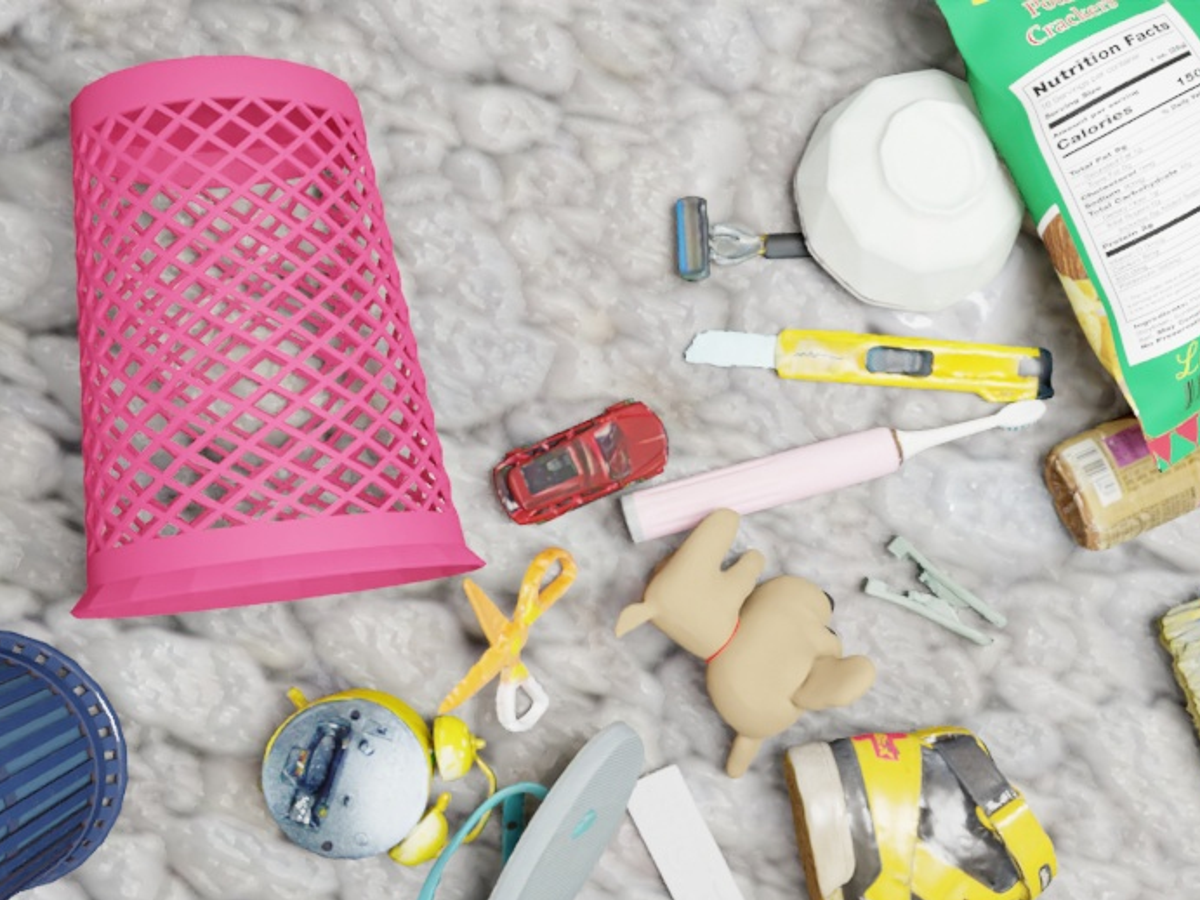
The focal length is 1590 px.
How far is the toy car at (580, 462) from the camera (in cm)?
80.6
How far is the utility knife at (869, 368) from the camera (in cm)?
81.6
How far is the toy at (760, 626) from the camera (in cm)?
79.5
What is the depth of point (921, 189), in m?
0.739
